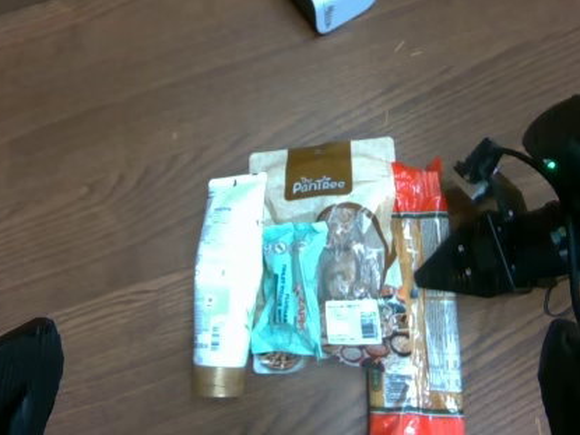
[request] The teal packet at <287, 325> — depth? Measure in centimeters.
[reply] 42.2 centimeters.
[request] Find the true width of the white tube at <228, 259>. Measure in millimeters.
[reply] 63 millimeters.
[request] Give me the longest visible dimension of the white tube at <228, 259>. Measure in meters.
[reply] 0.216 meters.
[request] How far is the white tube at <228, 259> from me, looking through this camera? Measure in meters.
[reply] 0.447 meters.
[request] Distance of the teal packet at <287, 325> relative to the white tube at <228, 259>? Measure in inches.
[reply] 3.3 inches.
